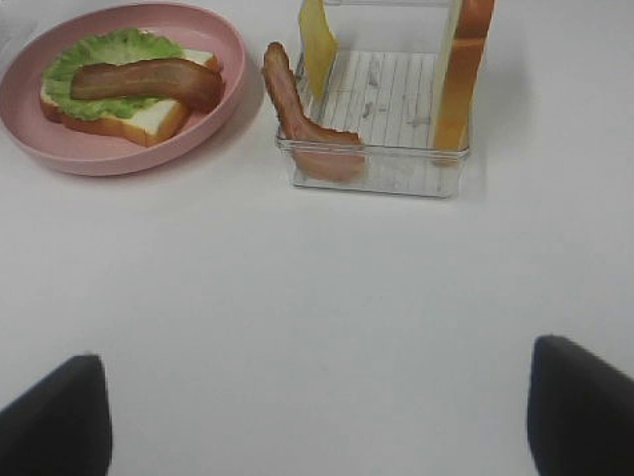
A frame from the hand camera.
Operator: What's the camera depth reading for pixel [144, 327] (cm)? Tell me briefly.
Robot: Measured from the camera, pixel [144, 327] is 42.2 cm away.
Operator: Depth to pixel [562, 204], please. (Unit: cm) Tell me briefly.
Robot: Pixel [562, 204] has a depth from the camera of 46.5 cm.
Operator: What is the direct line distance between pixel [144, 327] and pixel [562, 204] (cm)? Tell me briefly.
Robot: Between pixel [144, 327] and pixel [562, 204], the distance is 29.3 cm.
